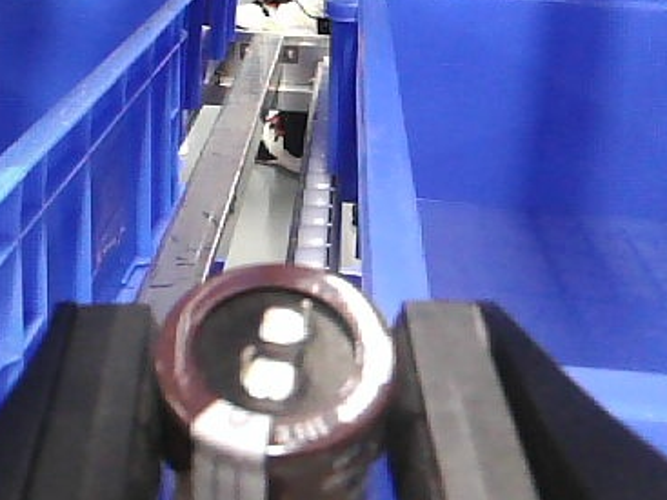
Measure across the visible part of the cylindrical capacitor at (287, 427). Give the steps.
True span: about 2.1 cm
Opposite edges: (171, 427), (378, 427)
Span in pixels = 378 - 171 = 207 px
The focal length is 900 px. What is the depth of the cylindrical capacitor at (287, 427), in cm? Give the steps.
Distance = focal length * true span / span in pixels = 900 * 2.1 / 207 = 9.1 cm
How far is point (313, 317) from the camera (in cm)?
10.4
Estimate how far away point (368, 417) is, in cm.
9.3
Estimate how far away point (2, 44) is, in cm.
68.3
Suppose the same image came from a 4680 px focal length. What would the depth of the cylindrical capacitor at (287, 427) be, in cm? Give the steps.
Distance = focal length * true span / span in pixels = 4680 * 2.1 / 207 = 47.5 cm
